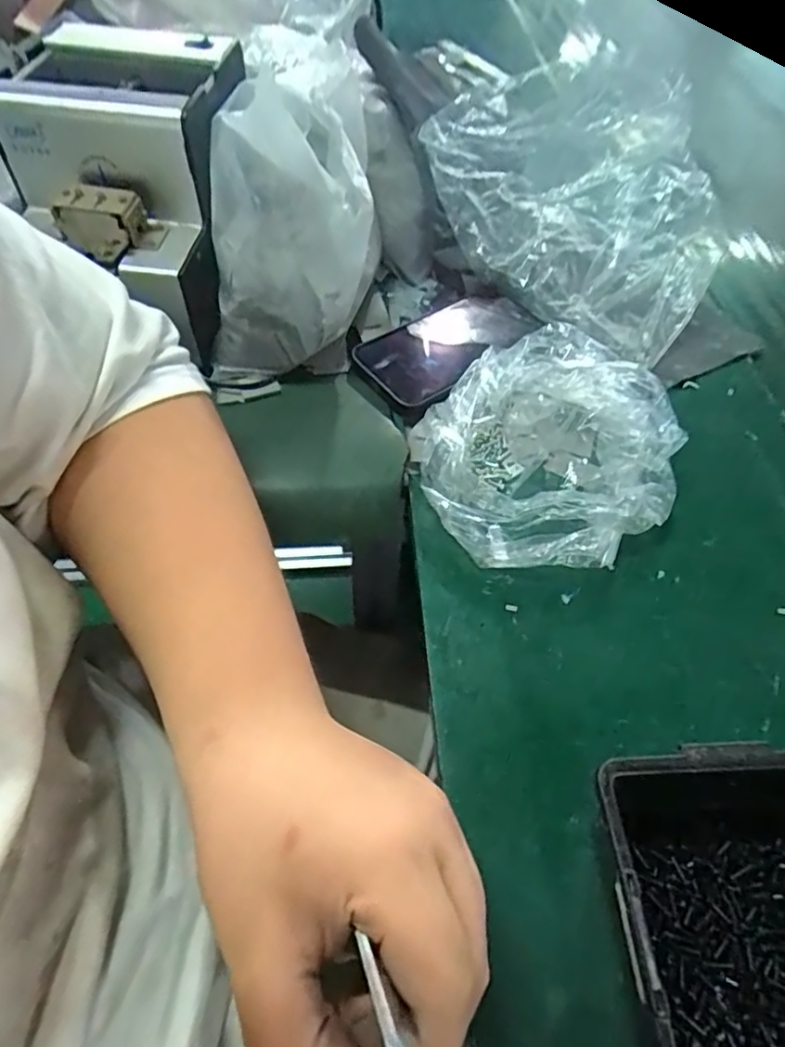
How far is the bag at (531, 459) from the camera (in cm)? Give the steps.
Opposite edges: (408, 440), (687, 440)
Physical size ≈ 17.6 cm
Size in the image = 687 − 408 = 279 px
Focal length ≈ 600 px
Distance = focal length × physical size ÷ size in the image = 600 × 17.6 ÷ 279 = 37.8 cm
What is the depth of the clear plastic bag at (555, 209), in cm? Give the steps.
Opposite edges: (552, 60), (649, 369)
Physical size ≈ 26.1 cm
Size in the image = √((649 − 552)² + (369 − 60)²) = 324 px
Distance = focal length × physical size ÷ size in the image = 600 × 26.1 ÷ 324 = 48.3 cm
